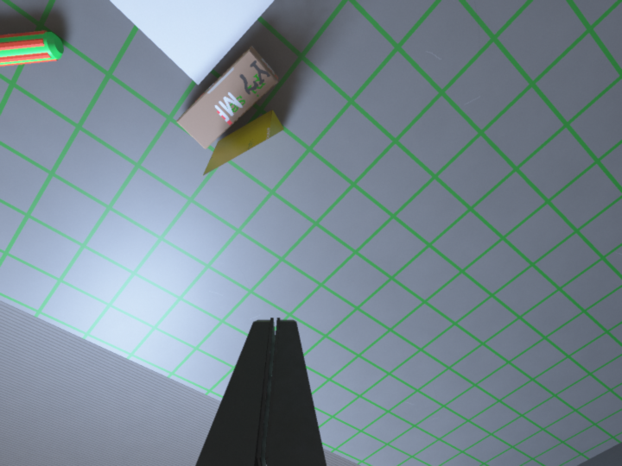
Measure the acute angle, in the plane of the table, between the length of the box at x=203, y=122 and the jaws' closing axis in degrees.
40
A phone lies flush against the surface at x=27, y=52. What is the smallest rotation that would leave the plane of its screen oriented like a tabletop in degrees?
6
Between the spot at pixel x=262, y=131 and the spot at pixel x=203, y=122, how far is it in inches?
1.9
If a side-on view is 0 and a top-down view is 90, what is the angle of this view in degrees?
59
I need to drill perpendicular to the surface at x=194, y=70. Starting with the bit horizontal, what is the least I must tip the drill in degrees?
90
